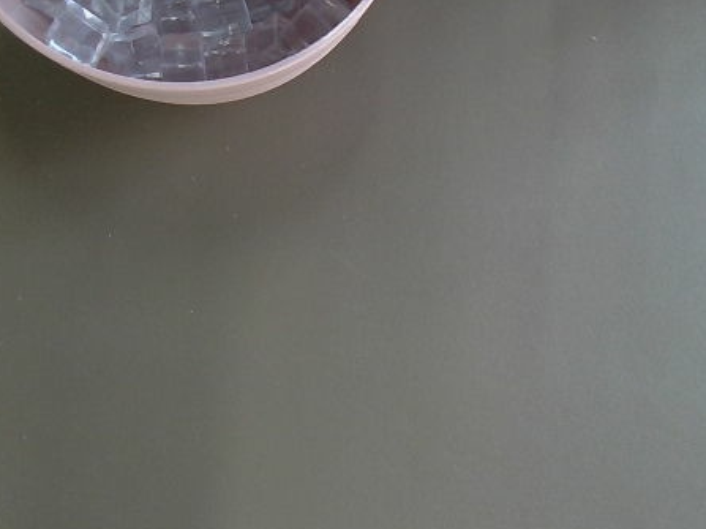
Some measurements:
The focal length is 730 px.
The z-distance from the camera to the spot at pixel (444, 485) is 0.38 meters.
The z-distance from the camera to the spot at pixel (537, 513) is 0.38 meters.
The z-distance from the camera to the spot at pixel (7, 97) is 0.38 meters.
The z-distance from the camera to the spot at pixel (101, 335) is 0.37 meters.
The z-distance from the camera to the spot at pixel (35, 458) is 0.36 meters.
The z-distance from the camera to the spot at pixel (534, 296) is 0.39 meters.
